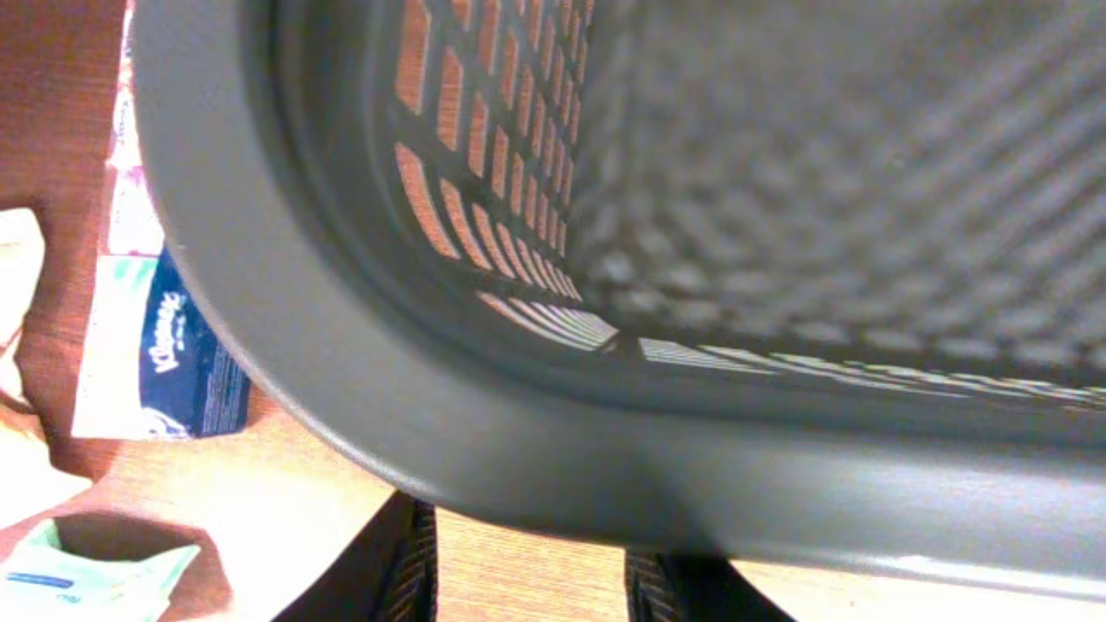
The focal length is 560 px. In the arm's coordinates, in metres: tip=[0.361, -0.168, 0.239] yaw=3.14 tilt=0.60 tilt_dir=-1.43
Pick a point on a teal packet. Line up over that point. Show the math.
Teal packet: at (59, 586)
Spot straight below the gripper: (590, 427)
Offset right in the image: about -0.307 m
Offset up in the image: about -0.095 m
Image right, in the arm's axes = (cos(yaw), sin(yaw)) = (cos(3.14), sin(3.14)) = (-1.000, 0.002)
Image up, in the arm's axes = (-sin(yaw), cos(yaw)) = (-0.002, -1.000)
Move = offset right * image right + offset up * image up = -0.307 * (-1.000, 0.002) + (-0.095) * (-0.002, -1.000) = (0.307, 0.094) m
New position = tip + move = (0.361, -0.168) + (0.307, 0.094) = (0.668, -0.074) m
Length of the move = sqrt(0.307^2 + 0.094^2) = 0.321 m
Lined up to begin with (within 0.02 m)? 0.321 >= 0.02, so no
